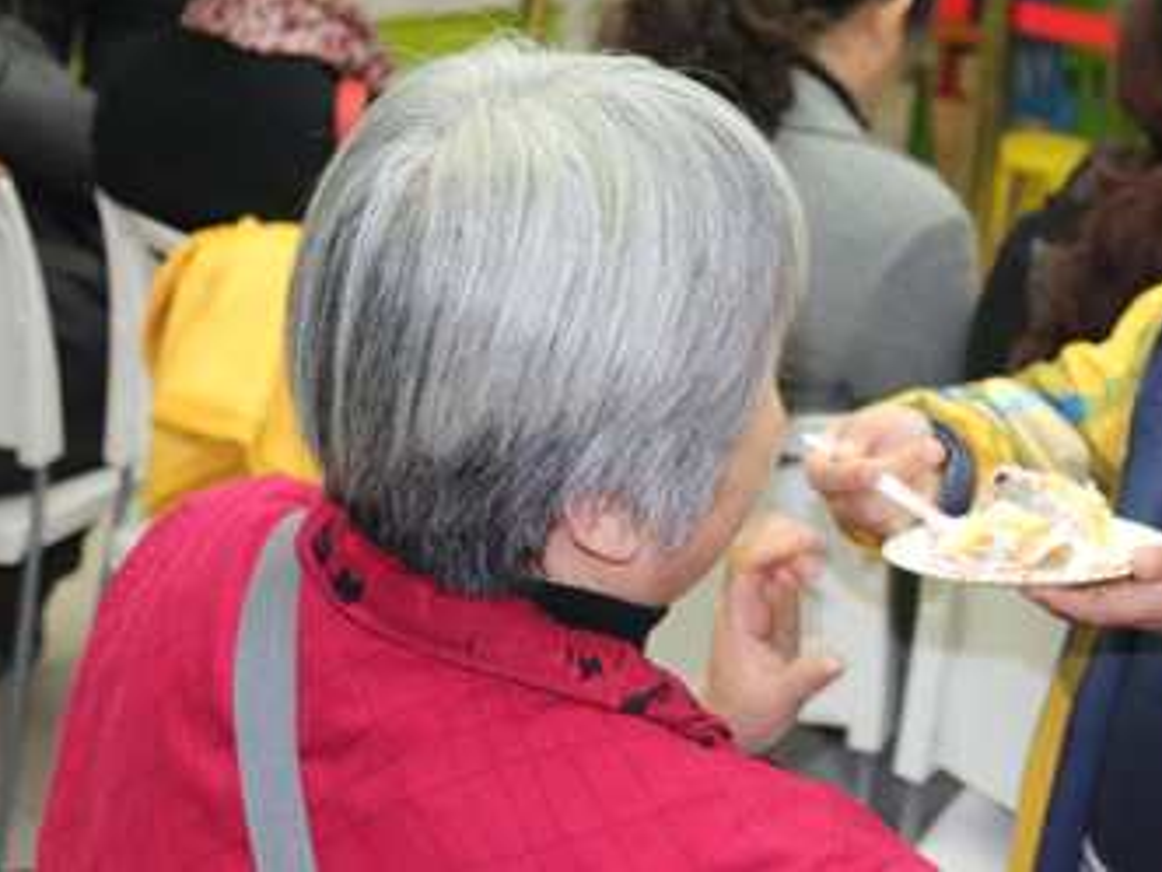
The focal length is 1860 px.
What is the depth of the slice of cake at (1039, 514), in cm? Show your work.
Opposite edges: (939, 536), (1118, 552)
Actual size ≈ 14.0 cm
Size in the image = √((1118 − 939)² + (552 − 536)²) = 180 px
Distance = focal length × actual size ÷ size in the image = 1860 × 14.0 ÷ 180 = 144.7 cm
